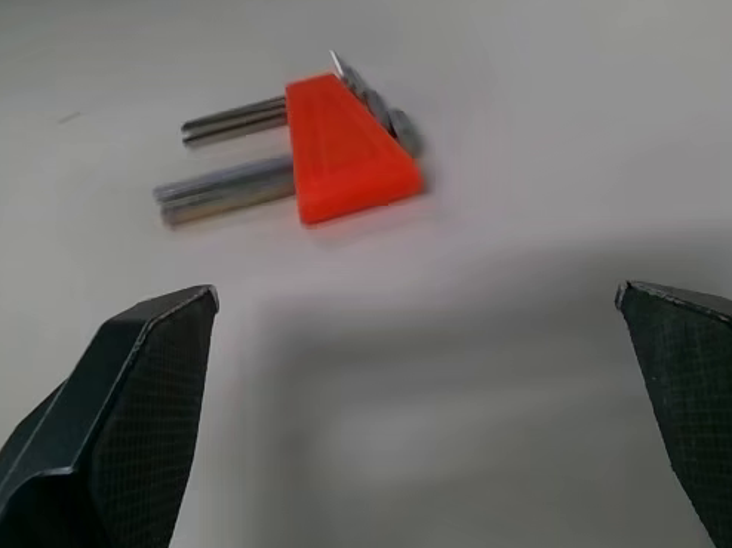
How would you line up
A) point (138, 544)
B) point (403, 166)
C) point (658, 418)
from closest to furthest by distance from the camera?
point (138, 544), point (658, 418), point (403, 166)

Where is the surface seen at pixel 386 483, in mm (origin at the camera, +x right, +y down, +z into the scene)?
(4, 38, 107)

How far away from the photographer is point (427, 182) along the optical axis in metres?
0.152

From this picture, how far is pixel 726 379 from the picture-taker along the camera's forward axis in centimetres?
7.4

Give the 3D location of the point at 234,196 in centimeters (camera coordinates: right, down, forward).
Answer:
(-3.4, -2.0, 14.9)

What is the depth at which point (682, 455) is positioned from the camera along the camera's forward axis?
0.084 m

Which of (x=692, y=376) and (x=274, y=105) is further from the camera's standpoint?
(x=274, y=105)

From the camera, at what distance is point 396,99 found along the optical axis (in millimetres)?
168

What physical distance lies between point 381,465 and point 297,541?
0.020 m

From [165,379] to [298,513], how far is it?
0.042m

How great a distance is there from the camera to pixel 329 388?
0.117 meters

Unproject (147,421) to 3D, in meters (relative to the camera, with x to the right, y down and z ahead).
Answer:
(-0.026, 0.018, 0.069)

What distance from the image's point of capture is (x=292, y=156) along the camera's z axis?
148 mm

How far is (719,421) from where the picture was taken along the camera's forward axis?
0.076 m

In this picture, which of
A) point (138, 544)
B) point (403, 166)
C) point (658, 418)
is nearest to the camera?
point (138, 544)

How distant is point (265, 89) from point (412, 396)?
0.340ft

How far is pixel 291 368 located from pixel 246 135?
0.074m

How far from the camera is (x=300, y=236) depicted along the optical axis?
14.2 cm

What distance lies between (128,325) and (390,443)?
5.7 cm

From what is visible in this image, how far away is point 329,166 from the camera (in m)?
0.144

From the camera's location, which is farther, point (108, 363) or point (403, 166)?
point (403, 166)

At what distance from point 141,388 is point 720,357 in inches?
2.83

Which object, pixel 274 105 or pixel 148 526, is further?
pixel 274 105
